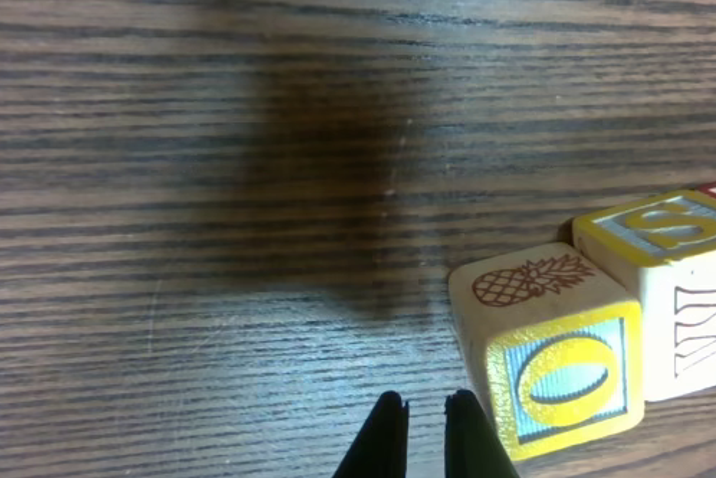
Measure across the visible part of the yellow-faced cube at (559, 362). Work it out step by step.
True span ≈ 4.1 cm
Opposite edges: (527, 249), (582, 441)
Span in pixels = sqrt((582 - 527)^2 + (441 - 249)^2) = 200 px
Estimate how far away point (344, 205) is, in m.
0.099
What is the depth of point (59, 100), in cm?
8.4
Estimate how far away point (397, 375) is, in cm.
11.6
